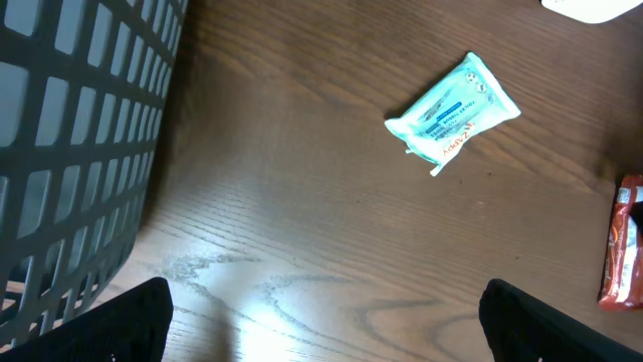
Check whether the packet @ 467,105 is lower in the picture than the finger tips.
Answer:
no
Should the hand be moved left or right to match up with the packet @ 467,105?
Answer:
right
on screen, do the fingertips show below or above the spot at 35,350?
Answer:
above
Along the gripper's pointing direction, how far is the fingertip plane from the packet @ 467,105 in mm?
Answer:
~272 millimetres
